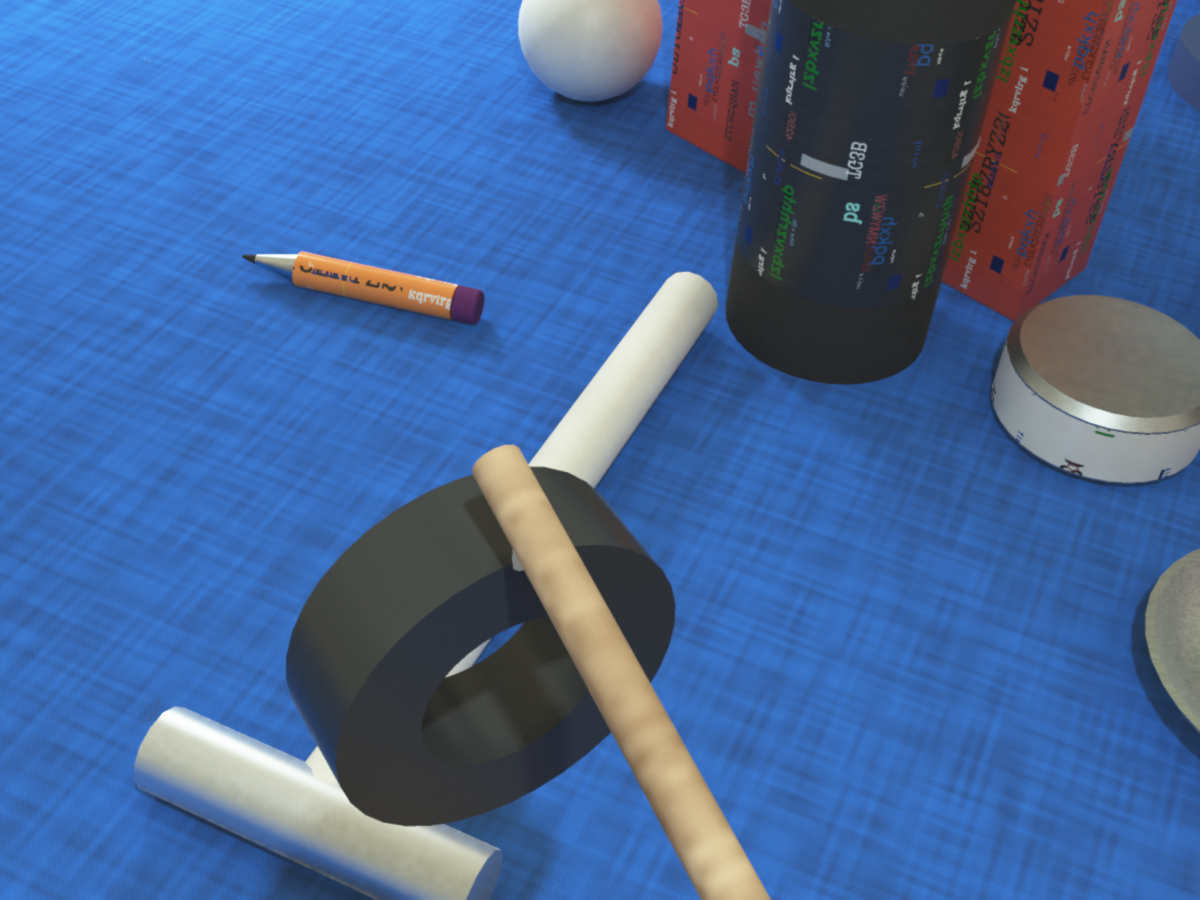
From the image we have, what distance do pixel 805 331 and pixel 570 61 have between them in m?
0.215

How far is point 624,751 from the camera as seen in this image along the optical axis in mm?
194

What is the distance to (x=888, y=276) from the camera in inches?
23.64

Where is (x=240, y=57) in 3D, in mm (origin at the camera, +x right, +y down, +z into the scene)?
(-189, -206, 803)

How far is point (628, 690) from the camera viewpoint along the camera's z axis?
0.195 meters

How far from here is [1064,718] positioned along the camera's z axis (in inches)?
20.25

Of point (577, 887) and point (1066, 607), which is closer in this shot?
point (577, 887)

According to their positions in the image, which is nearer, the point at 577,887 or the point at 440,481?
the point at 577,887

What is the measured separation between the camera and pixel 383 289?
25.41 inches

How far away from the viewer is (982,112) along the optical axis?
1.879 ft

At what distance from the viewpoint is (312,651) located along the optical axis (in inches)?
8.94

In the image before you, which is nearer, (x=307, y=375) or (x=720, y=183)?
(x=307, y=375)

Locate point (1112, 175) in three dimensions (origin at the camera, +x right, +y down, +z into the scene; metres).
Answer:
(0.224, -0.120, 0.670)

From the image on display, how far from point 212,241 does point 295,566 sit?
20.4 centimetres

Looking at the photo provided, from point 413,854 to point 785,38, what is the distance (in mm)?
317

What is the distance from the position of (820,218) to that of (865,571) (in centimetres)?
13.6

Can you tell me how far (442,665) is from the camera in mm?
224
